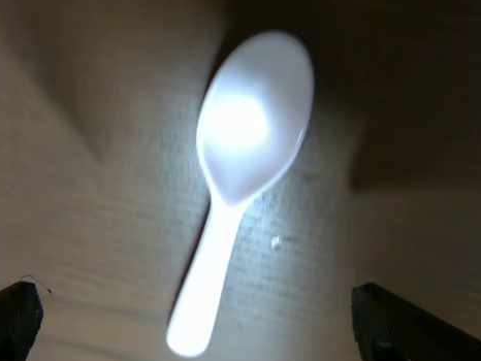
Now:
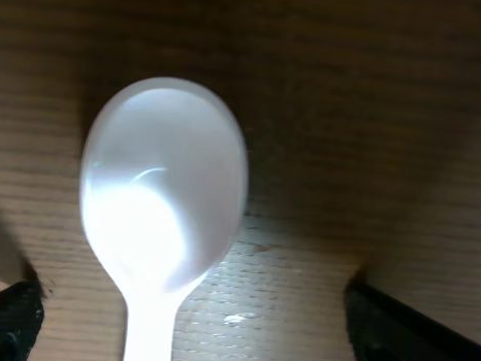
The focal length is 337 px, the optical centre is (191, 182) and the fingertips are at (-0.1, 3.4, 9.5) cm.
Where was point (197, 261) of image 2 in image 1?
[265, 176]
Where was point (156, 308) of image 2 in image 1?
[227, 216]
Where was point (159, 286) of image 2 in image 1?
[235, 193]
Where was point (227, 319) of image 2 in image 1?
[274, 241]
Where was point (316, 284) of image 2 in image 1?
[346, 216]
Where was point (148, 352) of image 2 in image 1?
[211, 258]
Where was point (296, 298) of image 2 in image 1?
[330, 228]
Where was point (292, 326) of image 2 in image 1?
[323, 254]
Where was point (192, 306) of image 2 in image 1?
[249, 224]
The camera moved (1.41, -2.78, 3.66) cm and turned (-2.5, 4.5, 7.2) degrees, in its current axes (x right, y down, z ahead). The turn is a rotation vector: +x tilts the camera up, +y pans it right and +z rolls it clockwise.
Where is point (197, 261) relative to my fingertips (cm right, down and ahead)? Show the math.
In image 1: (265, 176)
Lens distortion: small
Corrected for the turn = (265, 176) rotated by (2.5, -4.5, -7.2) degrees = (236, 154)
Disparity in y = 154 - 261 = -107 px
Pixels from centre = 154 - 182 = -28 px
Depth = (focal length * move down - pixels from centre * move ahead) / disparity = (337 * (-2.78) - (-28) * 3.66) / (-107) = (-936.86 - (-102.48)) / (-107) = -834.38 / (-107) = 7.8 cm
Right of the camera = (x - centre x) * depth / focal length = (197 - 191) * 7.8 / 337 = 0.1 cm
Down from the camera = (y - centre y) * depth / focal length = (261 - 182) * 7.8 / 337 = 1.8 cm
From the fingertips = (right, down, depth) - fingertips = (0.1, 1.8, 7.8) - (-0.1, 3.4, 9.5) = (0.2, -1.6, -1.7) cm
Between the fingers? no
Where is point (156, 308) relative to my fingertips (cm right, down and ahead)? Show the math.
In image 1: (227, 216)
Lens distortion: small
Corrected for the turn = (227, 216) rotated by (2.5, -4.5, -7.2) degrees = (203, 198)
Disparity in y = 198 - 308 = -110 px
Pixels from centre = 198 - 182 = 16 px
Depth = (focal length * move down - pixels from centre * move ahead) / disparity = (337 * (-2.78) - 16 * 3.66) / (-110) = (-936.86 - 58.56) / (-110) = -995.42 / (-110) = 9.0 cm
Right of the camera = (x - centre x) * depth / focal length = (156 - 191) * 9.0 / 337 = -0.9 cm
Down from the camera = (y - centre y) * depth / focal length = (308 - 182) * 9.0 / 337 = 3.4 cm
From the fingertips = (right, down, depth) - fingertips = (-0.9, 3.4, 9.0) - (-0.1, 3.4, 9.5) = (-0.8, 0.0, -0.5) cm
Between the fingers? yes
